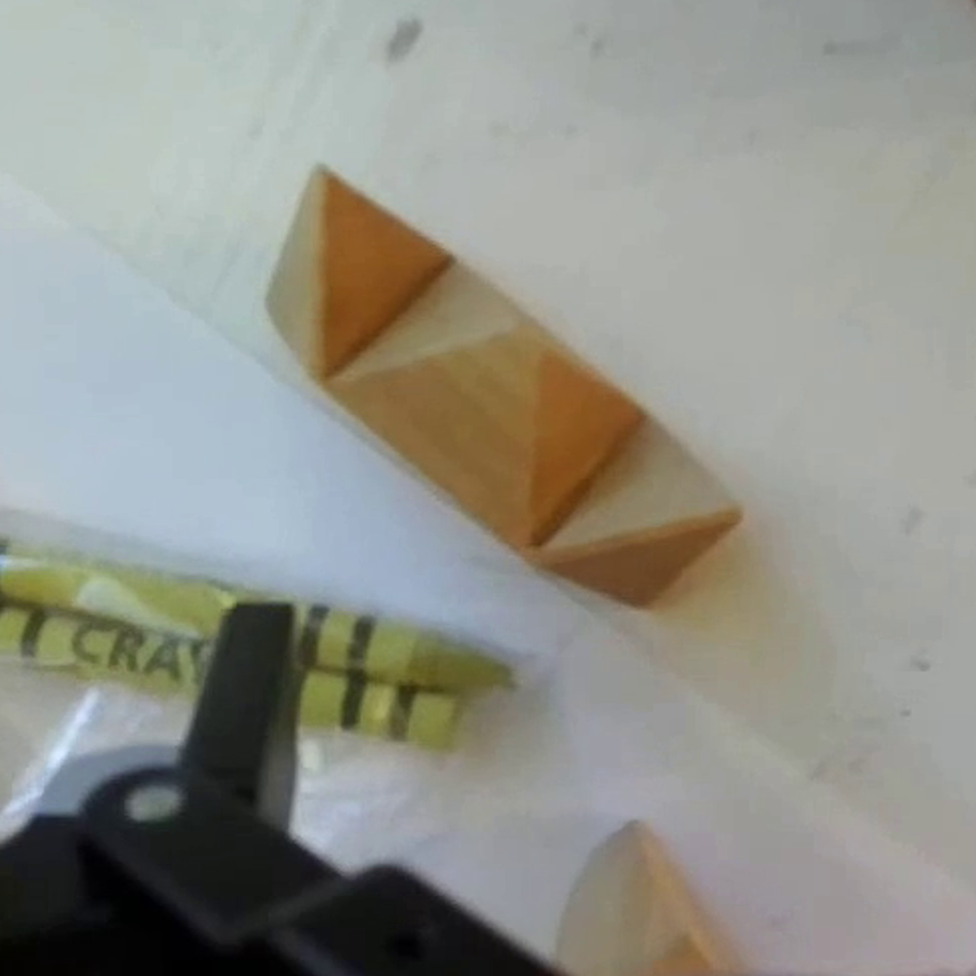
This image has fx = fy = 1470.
<question>how long is the block at [490, 407] actually, not in the image</question>
<answer>62 millimetres.</answer>
<question>Depth reading at the block at [490, 407]?</question>
<answer>171 millimetres.</answer>
<question>What does the block at [490, 407] measure across?</question>
<answer>22 millimetres.</answer>
